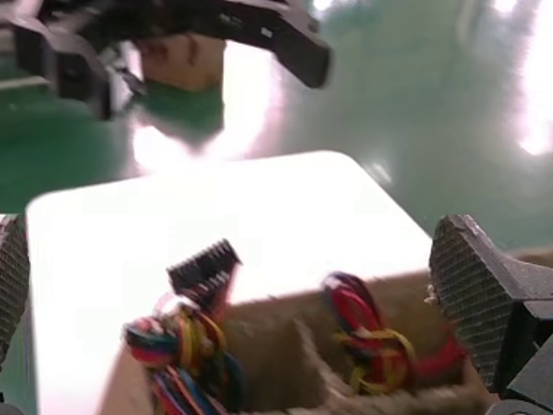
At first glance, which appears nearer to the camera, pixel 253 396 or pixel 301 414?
pixel 301 414

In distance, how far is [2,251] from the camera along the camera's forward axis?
126mm

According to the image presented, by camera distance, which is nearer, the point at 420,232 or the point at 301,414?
the point at 301,414

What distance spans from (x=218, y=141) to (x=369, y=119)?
2.241ft

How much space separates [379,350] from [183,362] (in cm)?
13.0

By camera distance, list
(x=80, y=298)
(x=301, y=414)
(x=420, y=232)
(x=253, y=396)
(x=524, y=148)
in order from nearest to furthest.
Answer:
(x=301, y=414)
(x=253, y=396)
(x=80, y=298)
(x=420, y=232)
(x=524, y=148)

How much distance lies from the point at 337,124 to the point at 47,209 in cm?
197.8

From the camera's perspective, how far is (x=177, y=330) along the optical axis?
384 millimetres

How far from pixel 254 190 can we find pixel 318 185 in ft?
0.353

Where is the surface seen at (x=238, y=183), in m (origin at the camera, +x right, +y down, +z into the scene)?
(-0.067, -0.040, 1.063)

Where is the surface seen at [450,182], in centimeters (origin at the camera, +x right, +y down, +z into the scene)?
(63.0, -9.5, 245.4)

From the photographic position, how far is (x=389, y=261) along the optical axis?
0.902 metres

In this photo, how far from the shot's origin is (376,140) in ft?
8.886

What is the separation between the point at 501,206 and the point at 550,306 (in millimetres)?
2326

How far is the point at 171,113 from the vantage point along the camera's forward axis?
9.361 feet

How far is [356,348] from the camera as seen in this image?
0.425m

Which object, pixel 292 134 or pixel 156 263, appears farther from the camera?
pixel 292 134

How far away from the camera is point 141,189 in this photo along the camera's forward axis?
41.01 inches

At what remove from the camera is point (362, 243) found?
3.077 feet

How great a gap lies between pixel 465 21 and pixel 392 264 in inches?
132.63

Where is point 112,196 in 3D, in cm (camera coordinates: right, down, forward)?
(-27.1, -1.8, 101.6)

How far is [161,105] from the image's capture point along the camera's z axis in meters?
2.927

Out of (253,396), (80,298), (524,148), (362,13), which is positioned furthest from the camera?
(362,13)
